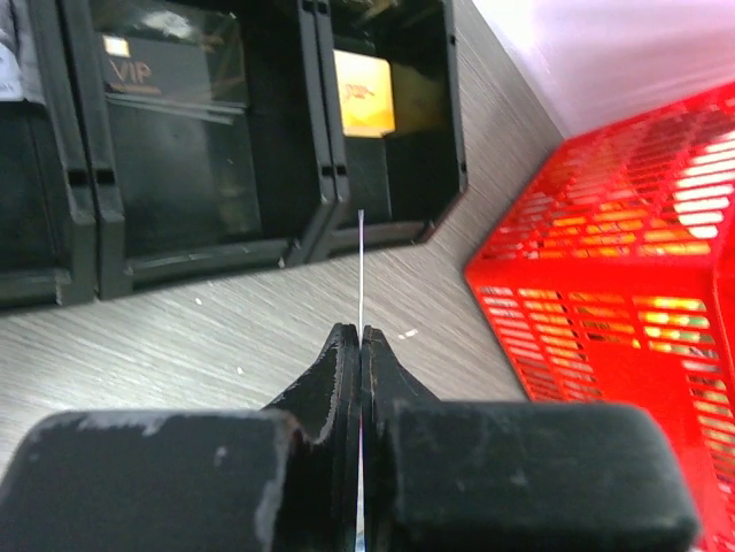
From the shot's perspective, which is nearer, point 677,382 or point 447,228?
point 677,382

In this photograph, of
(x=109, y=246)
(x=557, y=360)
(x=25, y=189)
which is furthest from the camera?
(x=557, y=360)

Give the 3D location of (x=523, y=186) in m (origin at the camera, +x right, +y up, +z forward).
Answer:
(0.176, 0.105, 0.514)

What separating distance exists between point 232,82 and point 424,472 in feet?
0.990

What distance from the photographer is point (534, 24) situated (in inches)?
18.70

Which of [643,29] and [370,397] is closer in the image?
[370,397]

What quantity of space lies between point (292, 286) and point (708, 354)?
0.935 feet

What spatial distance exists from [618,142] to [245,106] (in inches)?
14.74

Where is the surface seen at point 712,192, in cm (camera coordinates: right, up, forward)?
(23.7, 5.9, 30.7)

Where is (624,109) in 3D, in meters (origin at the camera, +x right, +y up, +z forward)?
(0.299, 0.197, 0.522)

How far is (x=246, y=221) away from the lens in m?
0.302

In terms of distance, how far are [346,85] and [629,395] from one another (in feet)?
1.133

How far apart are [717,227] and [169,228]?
33.2 cm

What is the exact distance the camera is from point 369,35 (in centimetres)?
34.3

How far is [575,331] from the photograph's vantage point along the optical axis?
0.377 metres

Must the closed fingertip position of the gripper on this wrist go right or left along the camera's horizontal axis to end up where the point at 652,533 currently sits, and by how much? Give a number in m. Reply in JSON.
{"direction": "right", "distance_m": 0.022}

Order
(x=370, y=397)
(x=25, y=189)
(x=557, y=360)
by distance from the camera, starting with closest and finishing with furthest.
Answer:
(x=370, y=397) → (x=25, y=189) → (x=557, y=360)

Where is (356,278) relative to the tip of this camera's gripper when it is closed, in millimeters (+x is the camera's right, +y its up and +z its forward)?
(-7, 18, 218)

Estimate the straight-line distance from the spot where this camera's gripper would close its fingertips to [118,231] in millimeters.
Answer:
118

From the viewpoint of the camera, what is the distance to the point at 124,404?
0.263 meters

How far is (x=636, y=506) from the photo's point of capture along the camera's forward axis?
0.097 ft

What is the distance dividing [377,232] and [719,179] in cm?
24.1

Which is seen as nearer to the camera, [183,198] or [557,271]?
[183,198]

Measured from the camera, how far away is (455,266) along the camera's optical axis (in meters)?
0.442

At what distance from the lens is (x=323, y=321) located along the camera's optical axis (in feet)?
1.144

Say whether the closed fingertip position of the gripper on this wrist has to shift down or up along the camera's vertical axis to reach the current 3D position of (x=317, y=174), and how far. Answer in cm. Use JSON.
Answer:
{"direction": "up", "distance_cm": 7.6}

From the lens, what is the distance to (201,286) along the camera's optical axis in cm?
28.9
